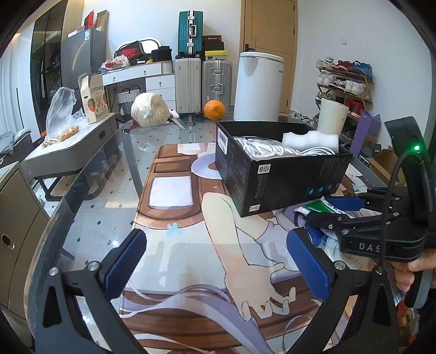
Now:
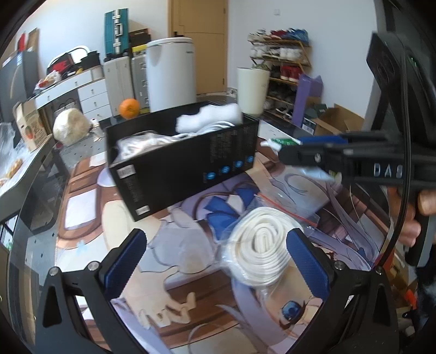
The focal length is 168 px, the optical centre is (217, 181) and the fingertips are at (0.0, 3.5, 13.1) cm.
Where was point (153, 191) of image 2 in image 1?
[272, 193]
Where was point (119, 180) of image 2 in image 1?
[253, 175]
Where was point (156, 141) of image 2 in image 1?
[283, 150]
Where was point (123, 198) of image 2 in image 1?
[244, 192]
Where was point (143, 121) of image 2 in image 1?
[250, 127]
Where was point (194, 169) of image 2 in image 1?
[305, 183]
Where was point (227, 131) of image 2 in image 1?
[334, 157]
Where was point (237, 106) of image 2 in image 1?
[337, 138]
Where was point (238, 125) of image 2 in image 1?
[340, 155]
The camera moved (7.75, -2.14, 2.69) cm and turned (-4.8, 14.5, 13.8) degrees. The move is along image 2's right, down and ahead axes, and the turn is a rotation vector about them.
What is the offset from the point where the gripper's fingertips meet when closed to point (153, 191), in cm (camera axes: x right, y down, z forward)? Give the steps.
In image 1: (272, 193)
Lens distortion: small
Corrected for the turn = (272, 193) rotated by (4.8, -14.5, -13.8) degrees = (228, 171)
Parallax in x = 228 - 153 = 75 px
Pixels from centre = 228 - 217 = 11 px
Depth = (focal length · move right - pixels from centre · move ahead) / parallax = (168 · 7.75 - 11 · 2.69) / 75 = (1302 - 29.59) / 75 = 1272.41 / 75 = 17.0 cm
Right of the camera ≈ -6.7 cm
Down from the camera ≈ 1.1 cm
From the fingertips = (right, down, depth) - fingertips = (-6.7, 1.1, 17.0) - (0.0, 3.5, 13.1) = (-6.7, -2.4, 3.9) cm
Would closing now pinch that exact spot? no
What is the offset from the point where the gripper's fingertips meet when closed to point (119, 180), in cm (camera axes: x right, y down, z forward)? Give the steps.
In image 1: (253, 175)
Lens distortion: too large to triangulate
Depth by eye ≈ 12.9 cm
Right of the camera ≈ -8.6 cm
Down from the camera ≈ -0.1 cm
From the fingertips = (right, down, depth) - fingertips = (-8.6, -0.1, 12.9) - (0.0, 3.5, 13.1) = (-8.6, -3.6, -0.2) cm
Would closing now pinch that exact spot? no
